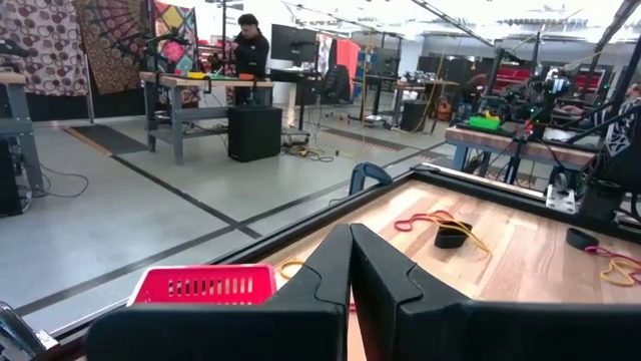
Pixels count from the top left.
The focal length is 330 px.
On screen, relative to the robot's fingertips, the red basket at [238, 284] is lower.
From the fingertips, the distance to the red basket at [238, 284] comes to 22 centimetres.
